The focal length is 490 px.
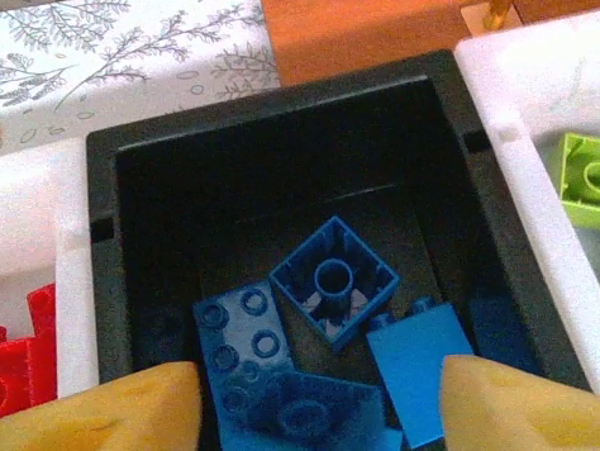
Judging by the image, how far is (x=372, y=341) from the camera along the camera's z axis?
169mm

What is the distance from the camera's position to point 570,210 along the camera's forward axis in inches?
7.49

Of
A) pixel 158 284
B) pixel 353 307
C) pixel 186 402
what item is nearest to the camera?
pixel 186 402

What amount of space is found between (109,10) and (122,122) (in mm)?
77

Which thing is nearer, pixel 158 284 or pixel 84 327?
pixel 84 327

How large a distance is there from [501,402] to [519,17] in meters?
0.210

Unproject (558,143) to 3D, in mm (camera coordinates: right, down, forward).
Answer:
(106, -34, 198)

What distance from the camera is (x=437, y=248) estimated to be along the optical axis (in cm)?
18.7

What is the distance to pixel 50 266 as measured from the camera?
0.215 m

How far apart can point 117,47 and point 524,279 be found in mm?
239

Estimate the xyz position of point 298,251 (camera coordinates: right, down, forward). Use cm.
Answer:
(-0.1, 0.9, 17.5)

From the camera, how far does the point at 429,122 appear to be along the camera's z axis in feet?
0.523

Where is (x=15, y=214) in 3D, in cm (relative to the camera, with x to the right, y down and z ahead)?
(-9.8, -0.4, 17.2)

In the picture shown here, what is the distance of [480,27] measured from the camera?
22.4 cm

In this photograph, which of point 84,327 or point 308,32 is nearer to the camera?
point 84,327

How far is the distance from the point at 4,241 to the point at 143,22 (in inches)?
5.84

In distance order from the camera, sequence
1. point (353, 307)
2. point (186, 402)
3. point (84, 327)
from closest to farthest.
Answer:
point (186, 402), point (84, 327), point (353, 307)

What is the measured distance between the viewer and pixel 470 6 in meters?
0.228

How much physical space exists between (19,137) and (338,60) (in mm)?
168

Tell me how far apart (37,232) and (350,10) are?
170 mm

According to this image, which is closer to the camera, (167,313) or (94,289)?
(94,289)

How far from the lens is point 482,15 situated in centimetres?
22.6

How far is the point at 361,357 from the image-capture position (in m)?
0.195
